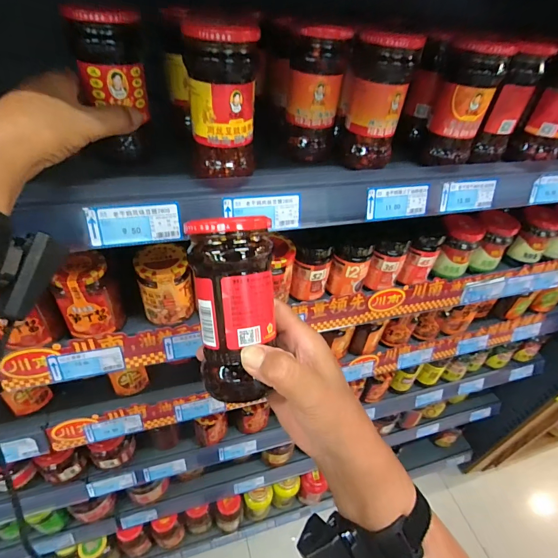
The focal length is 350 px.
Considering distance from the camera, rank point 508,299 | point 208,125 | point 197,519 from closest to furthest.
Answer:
point 208,125 → point 508,299 → point 197,519

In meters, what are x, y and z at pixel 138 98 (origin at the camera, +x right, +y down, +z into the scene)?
(-0.138, -0.177, 0.345)

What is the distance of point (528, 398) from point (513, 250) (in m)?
0.743

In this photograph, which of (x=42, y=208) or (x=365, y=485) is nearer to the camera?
(x=365, y=485)

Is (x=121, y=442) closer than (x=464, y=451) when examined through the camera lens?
Yes

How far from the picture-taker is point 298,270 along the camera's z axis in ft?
1.631

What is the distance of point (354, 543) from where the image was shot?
28.0cm

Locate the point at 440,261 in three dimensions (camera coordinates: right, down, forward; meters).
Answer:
(0.261, -0.028, 0.568)

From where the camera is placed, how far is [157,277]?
0.408 meters

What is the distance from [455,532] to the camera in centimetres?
132.0

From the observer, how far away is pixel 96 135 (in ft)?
0.990

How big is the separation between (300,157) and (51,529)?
100.0cm

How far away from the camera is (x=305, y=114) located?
0.389m

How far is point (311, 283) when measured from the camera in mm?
503

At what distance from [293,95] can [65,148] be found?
234 mm

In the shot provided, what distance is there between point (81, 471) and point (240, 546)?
731 millimetres

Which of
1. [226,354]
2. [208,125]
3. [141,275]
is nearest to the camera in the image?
[226,354]

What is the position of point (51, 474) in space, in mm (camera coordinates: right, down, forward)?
(-417, 358, 644)

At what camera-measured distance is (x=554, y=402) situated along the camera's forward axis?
1064 mm

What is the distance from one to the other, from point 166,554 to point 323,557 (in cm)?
102.0

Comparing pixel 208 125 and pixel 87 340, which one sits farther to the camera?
pixel 87 340

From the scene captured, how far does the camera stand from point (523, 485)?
58.15 inches

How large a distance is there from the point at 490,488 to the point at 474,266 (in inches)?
51.00
